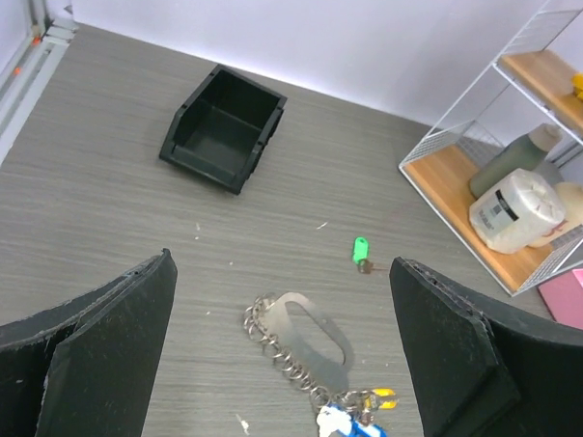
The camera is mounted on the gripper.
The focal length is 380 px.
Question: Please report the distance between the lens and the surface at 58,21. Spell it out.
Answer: sixty-four centimetres

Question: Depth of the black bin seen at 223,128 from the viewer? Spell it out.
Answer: sixty-one centimetres

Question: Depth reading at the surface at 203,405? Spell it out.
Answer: thirty-nine centimetres

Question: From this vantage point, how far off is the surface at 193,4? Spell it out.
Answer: sixty-five centimetres

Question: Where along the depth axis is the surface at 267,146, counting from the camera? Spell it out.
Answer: sixty-three centimetres

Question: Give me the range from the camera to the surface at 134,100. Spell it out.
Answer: fifty-nine centimetres

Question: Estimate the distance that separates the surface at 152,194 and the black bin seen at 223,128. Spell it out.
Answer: seventeen centimetres

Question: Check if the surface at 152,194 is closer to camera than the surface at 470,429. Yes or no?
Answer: no

